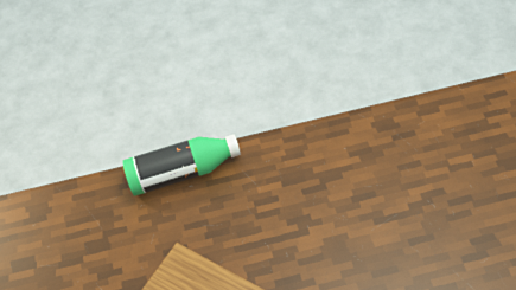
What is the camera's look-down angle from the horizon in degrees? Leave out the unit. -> 54
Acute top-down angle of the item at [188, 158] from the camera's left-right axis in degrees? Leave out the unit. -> 17
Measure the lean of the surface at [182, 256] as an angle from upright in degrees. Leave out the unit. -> 90
